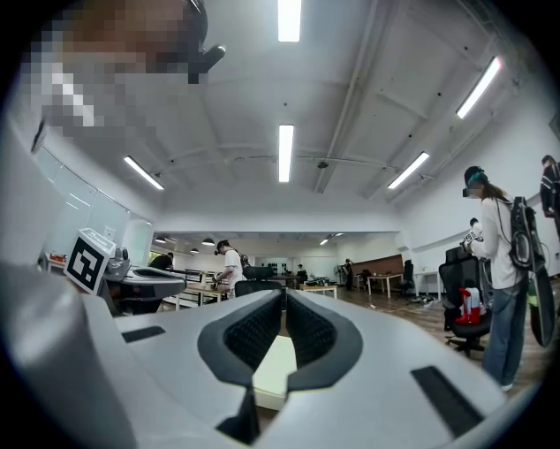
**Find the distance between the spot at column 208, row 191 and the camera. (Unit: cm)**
389.8cm

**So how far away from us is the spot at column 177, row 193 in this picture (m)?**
3.936m

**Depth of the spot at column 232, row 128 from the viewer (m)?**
2.326m

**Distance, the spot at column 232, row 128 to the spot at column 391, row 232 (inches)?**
201.8in

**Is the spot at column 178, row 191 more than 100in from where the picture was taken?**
Yes

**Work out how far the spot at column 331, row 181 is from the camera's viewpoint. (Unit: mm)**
3554mm

